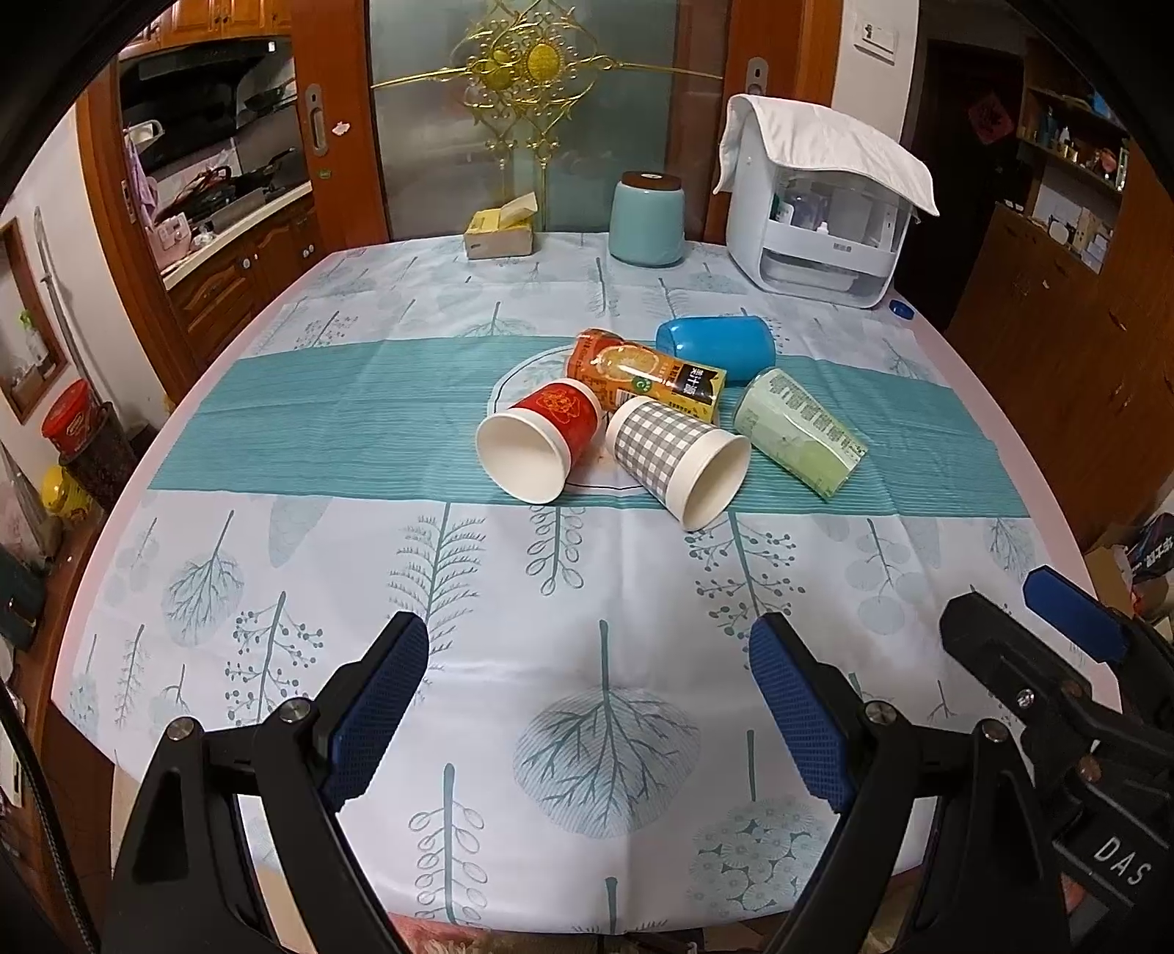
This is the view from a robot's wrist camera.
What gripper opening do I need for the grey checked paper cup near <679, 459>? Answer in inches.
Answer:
2.4
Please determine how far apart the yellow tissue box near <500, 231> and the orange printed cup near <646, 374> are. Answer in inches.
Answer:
16.5
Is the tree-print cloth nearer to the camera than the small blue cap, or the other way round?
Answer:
tree-print cloth
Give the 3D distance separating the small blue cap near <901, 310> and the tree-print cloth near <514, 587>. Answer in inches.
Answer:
30.1
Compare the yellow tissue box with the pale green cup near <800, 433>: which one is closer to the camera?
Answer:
pale green cup
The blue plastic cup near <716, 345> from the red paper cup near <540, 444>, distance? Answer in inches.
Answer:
7.8
